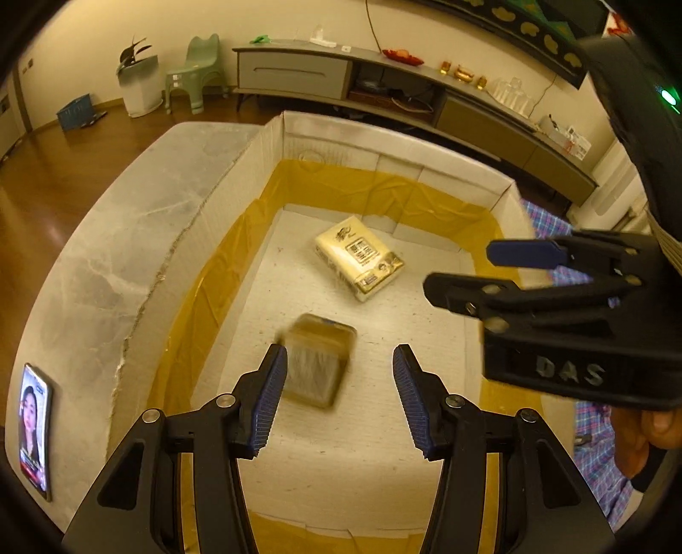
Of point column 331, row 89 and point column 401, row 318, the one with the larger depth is point column 331, row 89.
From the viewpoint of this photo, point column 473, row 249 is 25.2 cm away.
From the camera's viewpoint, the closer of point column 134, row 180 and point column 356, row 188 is point column 356, row 188.
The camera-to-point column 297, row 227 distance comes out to 27.5 cm.
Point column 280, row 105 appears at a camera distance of 137.1 cm.
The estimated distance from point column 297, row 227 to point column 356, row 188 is 7.6 cm.
